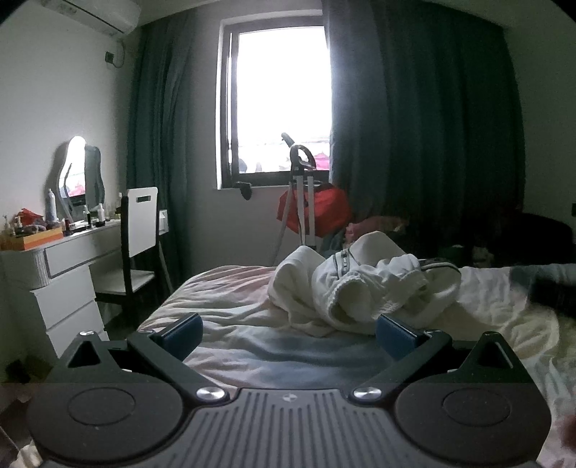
I want to know how far pixel [396, 179] is from the camera. Use a full sentence. -> From the viewpoint of this photo, pixel [396, 179] is 163 centimeters away.
I want to know how far the bed located at [234, 313] is from the camera. Use a full sentence. -> From the viewpoint of this photo, the bed located at [234, 313] is 56 centimeters away.
I want to know how far the white sweatshirt located at [364, 288] is from the camera. Use a full sentence. -> From the viewpoint of this photo, the white sweatshirt located at [364, 288] is 44 centimeters away.
I want to know how far pixel [169, 290] is from the camera. Use a full sentence. -> From the viewpoint of this photo, pixel [169, 290] is 181 centimeters away.
I want to know how far pixel [405, 210] is from the camera. Use a full sentence. -> From the viewpoint of this photo, pixel [405, 210] is 166 centimeters away.
